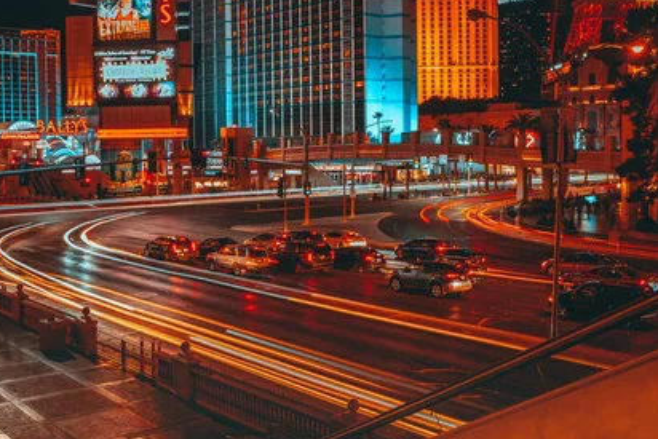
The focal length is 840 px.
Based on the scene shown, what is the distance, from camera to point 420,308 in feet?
95.8

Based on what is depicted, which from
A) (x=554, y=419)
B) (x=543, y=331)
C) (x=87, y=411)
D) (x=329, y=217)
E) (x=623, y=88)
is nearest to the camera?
(x=554, y=419)

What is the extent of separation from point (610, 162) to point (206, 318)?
124ft

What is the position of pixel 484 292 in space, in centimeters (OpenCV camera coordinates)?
(597, 282, 3279)

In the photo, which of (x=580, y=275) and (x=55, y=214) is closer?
(x=580, y=275)

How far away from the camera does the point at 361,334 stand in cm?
2458

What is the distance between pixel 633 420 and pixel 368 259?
32580 mm

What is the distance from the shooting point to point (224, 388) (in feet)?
52.4

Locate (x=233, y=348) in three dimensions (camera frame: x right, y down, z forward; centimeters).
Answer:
(-258, 349, 2278)

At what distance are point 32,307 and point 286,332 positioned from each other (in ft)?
24.9

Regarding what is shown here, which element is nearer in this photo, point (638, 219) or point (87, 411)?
point (87, 411)

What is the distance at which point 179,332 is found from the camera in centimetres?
2498

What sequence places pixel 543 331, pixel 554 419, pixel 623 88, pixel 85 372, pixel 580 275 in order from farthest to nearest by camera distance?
pixel 623 88, pixel 580 275, pixel 543 331, pixel 85 372, pixel 554 419

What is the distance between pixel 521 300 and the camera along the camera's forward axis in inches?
1213

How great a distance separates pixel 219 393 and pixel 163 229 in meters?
45.1

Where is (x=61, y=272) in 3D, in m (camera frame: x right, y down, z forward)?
(-12.39, 2.45, 38.50)

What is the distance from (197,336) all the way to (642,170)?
3397 centimetres

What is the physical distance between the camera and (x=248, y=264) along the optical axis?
123 ft

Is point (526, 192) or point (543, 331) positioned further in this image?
point (526, 192)

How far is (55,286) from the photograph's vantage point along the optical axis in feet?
112

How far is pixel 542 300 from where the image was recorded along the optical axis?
30756mm

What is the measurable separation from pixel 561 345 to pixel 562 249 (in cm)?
3918

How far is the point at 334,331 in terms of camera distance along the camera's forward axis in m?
25.0
